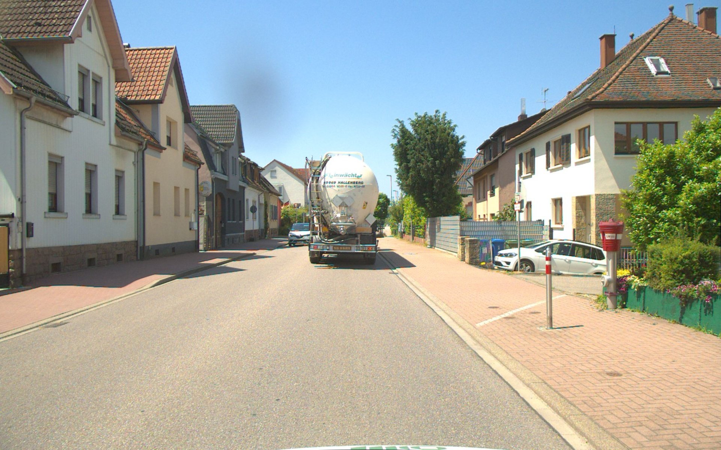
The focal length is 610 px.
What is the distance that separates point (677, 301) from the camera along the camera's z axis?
8.67 meters

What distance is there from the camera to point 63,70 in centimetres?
1749

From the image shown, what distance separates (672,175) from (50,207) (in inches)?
752

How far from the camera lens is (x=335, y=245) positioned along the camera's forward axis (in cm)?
2039

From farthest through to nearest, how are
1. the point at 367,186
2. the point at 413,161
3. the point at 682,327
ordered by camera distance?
the point at 413,161
the point at 367,186
the point at 682,327

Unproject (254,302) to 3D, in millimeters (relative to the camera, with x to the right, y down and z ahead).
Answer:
(-2164, 1502, 11693)

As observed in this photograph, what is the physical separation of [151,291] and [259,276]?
12.7 feet

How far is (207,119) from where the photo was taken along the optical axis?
139 feet

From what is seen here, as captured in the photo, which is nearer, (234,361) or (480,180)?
(234,361)

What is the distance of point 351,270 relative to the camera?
2004cm

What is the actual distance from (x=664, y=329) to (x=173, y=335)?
21.8 ft

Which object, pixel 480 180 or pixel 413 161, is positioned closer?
pixel 413 161

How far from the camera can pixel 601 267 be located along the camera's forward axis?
71.0 ft

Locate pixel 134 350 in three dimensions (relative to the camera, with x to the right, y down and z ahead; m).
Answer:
(-2.89, 1.53, 7.57)

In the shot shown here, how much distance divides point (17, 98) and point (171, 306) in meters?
7.44

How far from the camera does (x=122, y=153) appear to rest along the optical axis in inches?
874

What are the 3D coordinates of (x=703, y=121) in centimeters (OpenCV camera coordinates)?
(1363, -384, 2454)

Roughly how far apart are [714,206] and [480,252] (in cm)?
868

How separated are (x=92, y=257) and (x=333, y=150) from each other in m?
8.61

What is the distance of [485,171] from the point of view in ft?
160

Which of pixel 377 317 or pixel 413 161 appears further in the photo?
pixel 413 161

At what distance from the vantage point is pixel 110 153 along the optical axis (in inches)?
829

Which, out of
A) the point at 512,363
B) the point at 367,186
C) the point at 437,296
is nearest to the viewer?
the point at 512,363
